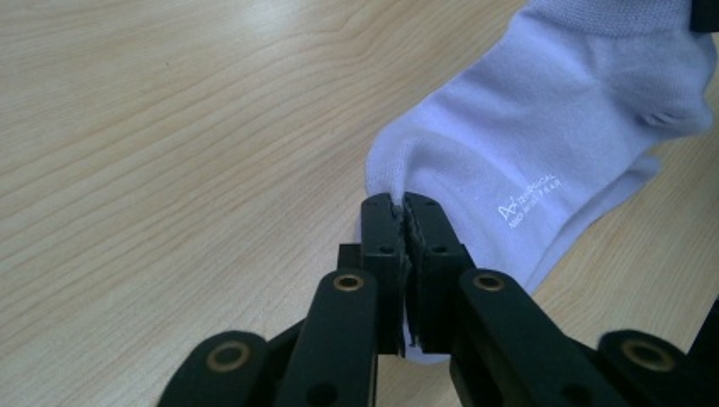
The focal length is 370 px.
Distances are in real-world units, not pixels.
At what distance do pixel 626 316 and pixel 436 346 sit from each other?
0.14 metres

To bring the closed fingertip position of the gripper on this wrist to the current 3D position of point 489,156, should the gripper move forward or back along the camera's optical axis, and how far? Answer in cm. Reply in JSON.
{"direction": "forward", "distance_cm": 5.2}

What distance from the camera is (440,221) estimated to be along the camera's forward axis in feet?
0.30

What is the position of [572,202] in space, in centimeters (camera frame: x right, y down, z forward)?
(9.7, -0.1, 16.7)

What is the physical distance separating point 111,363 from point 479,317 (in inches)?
5.46

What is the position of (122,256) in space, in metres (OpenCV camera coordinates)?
(-0.099, 0.022, 0.153)

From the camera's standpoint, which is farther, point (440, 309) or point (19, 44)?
point (19, 44)

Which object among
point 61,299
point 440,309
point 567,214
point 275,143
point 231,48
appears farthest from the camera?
point 231,48

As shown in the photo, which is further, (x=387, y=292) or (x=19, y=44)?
(x=19, y=44)

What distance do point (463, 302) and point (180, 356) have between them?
118 millimetres

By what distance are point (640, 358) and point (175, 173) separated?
0.587 feet

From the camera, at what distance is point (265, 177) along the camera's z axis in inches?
7.01

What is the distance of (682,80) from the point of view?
5.58 inches

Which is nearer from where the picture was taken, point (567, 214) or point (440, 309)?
point (440, 309)

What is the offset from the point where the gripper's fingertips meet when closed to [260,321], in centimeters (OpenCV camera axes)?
(-5.0, 4.0, 3.4)

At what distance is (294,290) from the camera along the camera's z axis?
6.12 inches

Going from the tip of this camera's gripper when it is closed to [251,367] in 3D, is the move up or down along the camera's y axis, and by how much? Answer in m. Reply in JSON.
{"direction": "down", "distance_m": 0.017}

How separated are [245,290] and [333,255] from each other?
4.0cm

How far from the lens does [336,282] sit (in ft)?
0.24

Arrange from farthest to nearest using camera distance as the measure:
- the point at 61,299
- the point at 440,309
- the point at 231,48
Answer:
1. the point at 231,48
2. the point at 61,299
3. the point at 440,309

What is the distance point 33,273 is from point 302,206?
0.362ft

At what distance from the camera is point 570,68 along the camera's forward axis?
0.15 meters

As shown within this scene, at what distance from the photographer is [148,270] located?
0.497ft

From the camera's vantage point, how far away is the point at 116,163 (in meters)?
0.17

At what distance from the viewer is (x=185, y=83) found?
0.20 meters

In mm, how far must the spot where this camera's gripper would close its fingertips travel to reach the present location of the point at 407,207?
13

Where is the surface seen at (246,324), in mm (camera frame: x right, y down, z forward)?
(-45, 48, 147)
